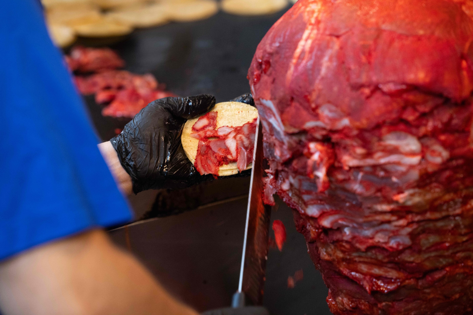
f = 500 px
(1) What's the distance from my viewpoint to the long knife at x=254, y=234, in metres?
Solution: 0.611 m
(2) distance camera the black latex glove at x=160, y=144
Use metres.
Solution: 0.726 m
